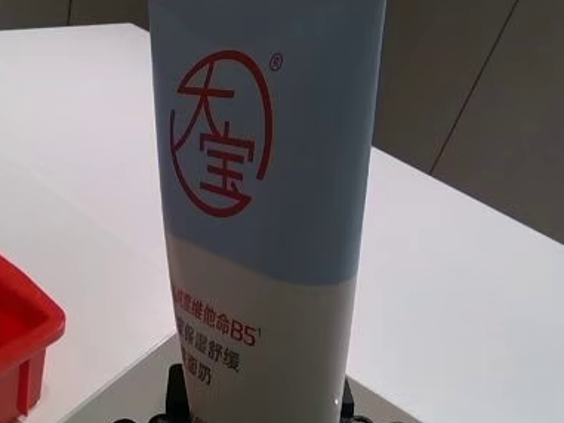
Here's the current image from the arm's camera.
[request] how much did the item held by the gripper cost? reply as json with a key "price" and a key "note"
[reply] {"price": null, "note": "can't tell the price from the photo"}
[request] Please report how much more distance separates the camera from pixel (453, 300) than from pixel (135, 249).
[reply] I'd say 101 millimetres.
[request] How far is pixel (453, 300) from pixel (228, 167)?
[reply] About 559 millimetres, straight-line.
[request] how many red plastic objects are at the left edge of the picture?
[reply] just one
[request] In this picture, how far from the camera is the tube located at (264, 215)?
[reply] Roughly 111 millimetres from the viewpoint.
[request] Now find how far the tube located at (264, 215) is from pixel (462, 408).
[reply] Straight line: 465 millimetres.
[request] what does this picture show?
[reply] a close-up of a blue and white tube with red chinese lettering held upright over a white surface, with part of a red plastic object at the left.
